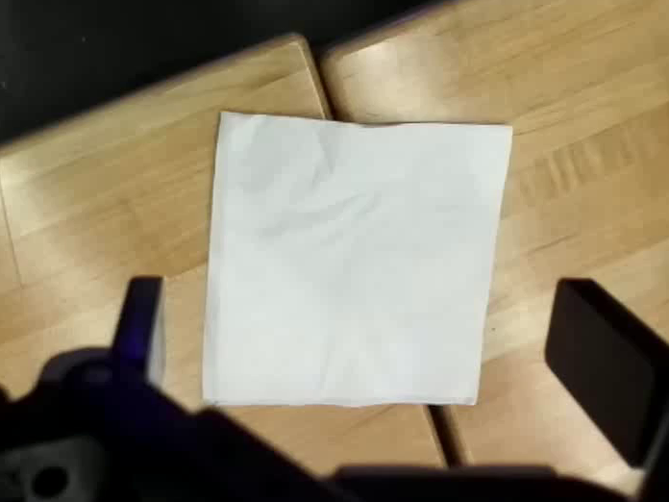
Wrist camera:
Q1. Compute the depth of the white napkin seen at (358,266) in camera coordinates.
A1. 40.5cm

Q2. Estimate the camera's range to the spot at pixel (256,313).
A2. 39.4cm

Q3. What depth would a depth sensor at the camera report for the spot at pixel (275,458)?
A3. 8.9cm

Q4. Give me the depth of the spot at pixel (209,373).
A4. 39.4cm

Q5. Depth order question: does the spot at pixel (125,197) come after the spot at pixel (528,311) going away from the camera?
A5. No

